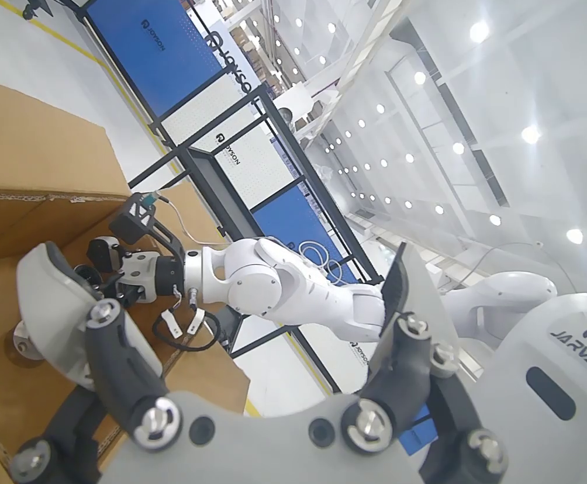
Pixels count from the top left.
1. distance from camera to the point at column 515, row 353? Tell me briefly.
Close to 1.2ft.
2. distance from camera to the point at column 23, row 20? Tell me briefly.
Close to 5.2ft.
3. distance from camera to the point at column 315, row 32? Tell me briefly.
Close to 17.3ft.
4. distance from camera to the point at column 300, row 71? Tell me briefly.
Close to 18.4ft.
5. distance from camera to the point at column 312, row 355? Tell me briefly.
Close to 10.6ft.
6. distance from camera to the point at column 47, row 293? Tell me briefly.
Close to 0.2ft.
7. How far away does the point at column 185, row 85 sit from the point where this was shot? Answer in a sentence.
It's 9.1ft away.
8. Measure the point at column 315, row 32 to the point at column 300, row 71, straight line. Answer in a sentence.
They're about 2.4ft apart.
